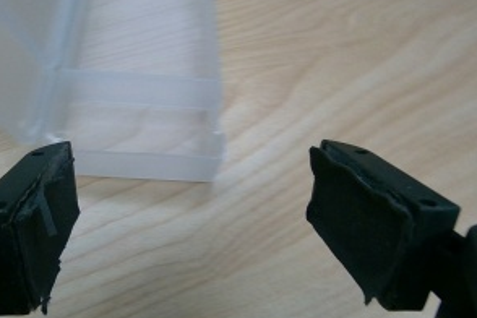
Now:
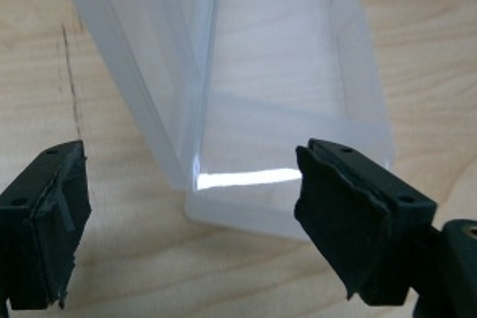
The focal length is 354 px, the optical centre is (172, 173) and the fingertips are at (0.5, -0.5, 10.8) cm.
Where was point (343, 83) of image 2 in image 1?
[195, 33]
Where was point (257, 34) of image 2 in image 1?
[123, 4]
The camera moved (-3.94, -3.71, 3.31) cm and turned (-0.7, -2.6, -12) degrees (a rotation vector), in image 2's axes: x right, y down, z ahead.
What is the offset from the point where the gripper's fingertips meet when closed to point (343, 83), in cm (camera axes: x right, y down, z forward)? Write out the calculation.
In image 1: (195, 33)
Lens distortion: small
Without the rotation = (195, 33) rotated by (0.7, 2.6, 12) degrees = (241, 37)
Parallax in x = 241 − 343 = -102 px
Pixels from centre = 241 − 172 = 69 px
Depth = (focal length × move right − pixels from centre × move ahead) ÷ parallax = (354 × (-3.94) − 69 × 3.31) ÷ (-102) = (-1394.76 − 228.39) ÷ (-102) = -1623.15 ÷ (-102) = 15.9 cm
Right of the camera = (x − centre x) × depth ÷ focal length = (343 − 172) × 15.9 ÷ 354 = 7.7 cm
Down from the camera = (y − centre y) × depth ÷ focal length = (83 − 173) × 15.9 ÷ 354 = -4.0 cm
Offset = (right, down, depth) − fingertips = (7.7, -4.0, 15.9) − (0.5, -0.5, 10.8) = (7.2, -3.5, 5.1) cm
If I closed now, would that point be between the fingertips? no
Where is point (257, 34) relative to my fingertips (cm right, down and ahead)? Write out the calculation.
In image 1: (123, 4)
Lens distortion: small
Without the rotation = (123, 4) rotated by (0.7, 2.6, 12) degrees = (176, -6)
Parallax in x = 176 − 257 = -81 px
Pixels from centre = 176 − 172 = 4 px
Depth = (focal length × move right − pixels from centre × move ahead) ÷ parallax = (354 × (-3.94) − 4 × 3.31) ÷ (-81) = (-1394.76 − 13.24) ÷ (-81) = -1408 ÷ (-81) = 17.4 cm
Right of the camera = (x − centre x) × depth ÷ focal length = (257 − 172) × 17.4 ÷ 354 = 4.2 cm
Down from the camera = (y − centre y) × depth ÷ focal length = (34 − 173) × 17.4 ÷ 354 = -6.8 cm
Offset = (right, down, depth) − fingertips = (4.2, -6.8, 17.4) − (0.5, -0.5, 10.8) = (3.7, -6.3, 6.6) cm
If I closed now, would that point be between the fingertips? no
